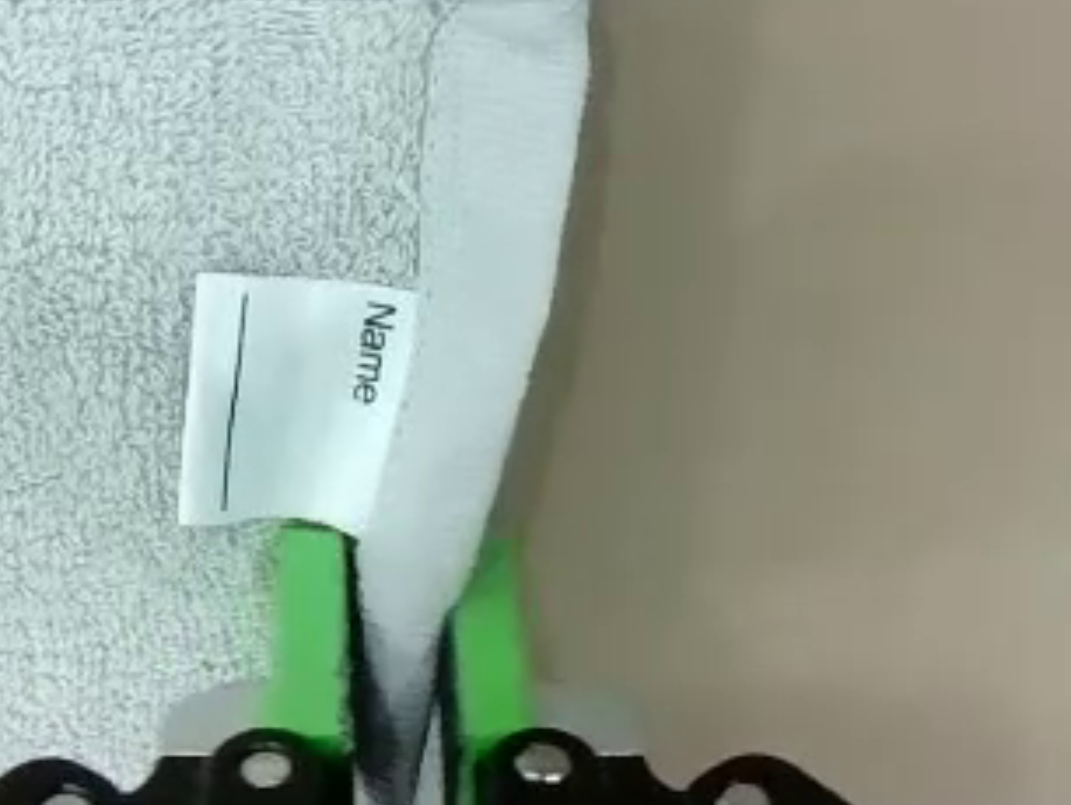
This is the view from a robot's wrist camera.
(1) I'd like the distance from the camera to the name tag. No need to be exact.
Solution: 15 centimetres
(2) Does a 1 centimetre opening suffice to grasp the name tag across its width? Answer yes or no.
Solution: no
